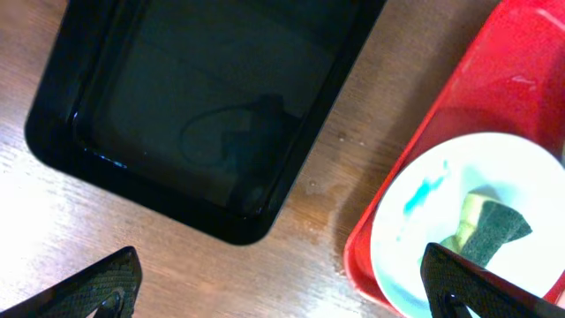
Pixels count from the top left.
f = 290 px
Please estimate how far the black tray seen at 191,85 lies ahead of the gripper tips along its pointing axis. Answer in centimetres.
approx. 16.8 cm
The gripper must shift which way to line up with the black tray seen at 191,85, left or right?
left
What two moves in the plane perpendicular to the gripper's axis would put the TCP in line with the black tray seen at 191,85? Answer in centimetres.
left by 7.5 cm, then up by 2.4 cm
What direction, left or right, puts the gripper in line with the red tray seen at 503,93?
right
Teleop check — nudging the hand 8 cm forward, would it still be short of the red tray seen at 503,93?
yes
